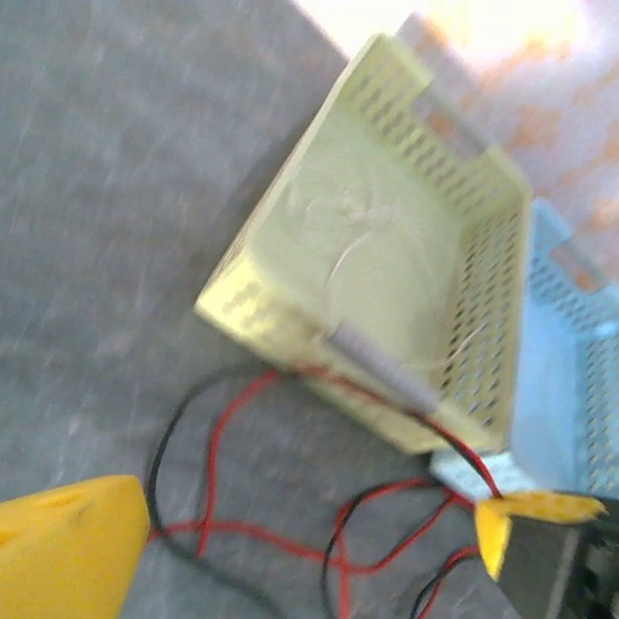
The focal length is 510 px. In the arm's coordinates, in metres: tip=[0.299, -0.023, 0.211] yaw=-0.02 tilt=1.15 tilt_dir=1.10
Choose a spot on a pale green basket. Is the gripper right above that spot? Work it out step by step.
Pale green basket: at (390, 226)
Going straight down, the gripper lands at: (77, 553)
Gap right in the picture ≈ 0.183 m
Gap up in the picture ≈ 0.276 m
Picture right, in the arm's axes = (cos(yaw), sin(yaw)) = (cos(-0.02), sin(-0.02)) = (1.000, -0.020)
Picture up, in the arm's axes = (-sin(yaw), cos(yaw)) = (0.020, 1.000)
Move = gap right · picture right + gap up · picture up = 0.183 · (1.000, -0.020) + 0.276 · (0.020, 1.000) = (0.189, 0.272) m
Target = tip + move = (0.299, -0.023) + (0.189, 0.272) = (0.488, 0.249) m
Distance to move = √(0.189² + 0.272²) = 0.331 m
Lined up (within 0.02 m)? 0.331 ≥ 0.02, so no
